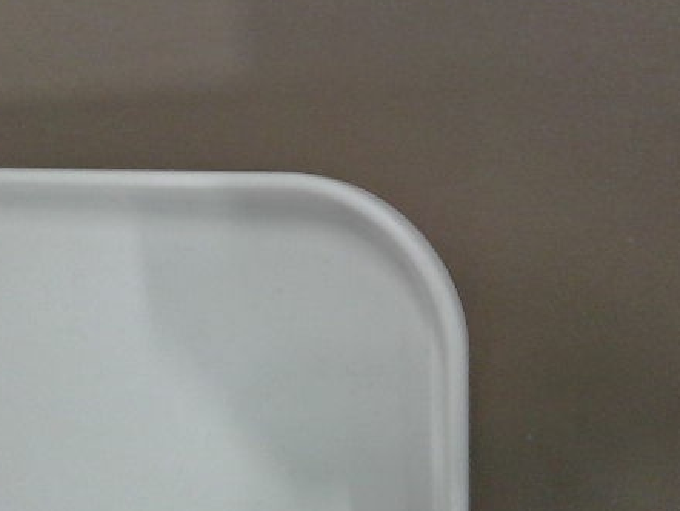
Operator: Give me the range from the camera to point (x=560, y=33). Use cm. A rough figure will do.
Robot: approximately 15 centimeters
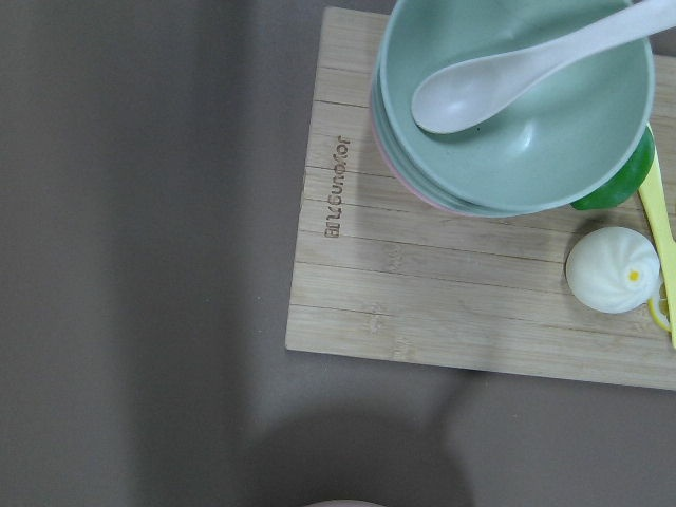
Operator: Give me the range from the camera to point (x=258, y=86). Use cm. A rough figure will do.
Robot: approximately 35 centimeters
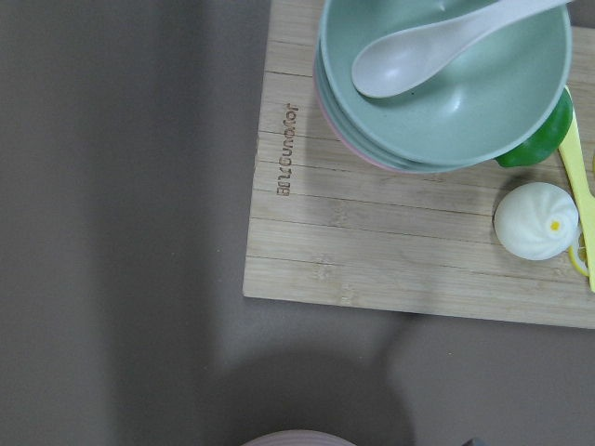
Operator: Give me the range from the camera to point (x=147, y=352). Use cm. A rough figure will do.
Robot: approximately 36 centimeters
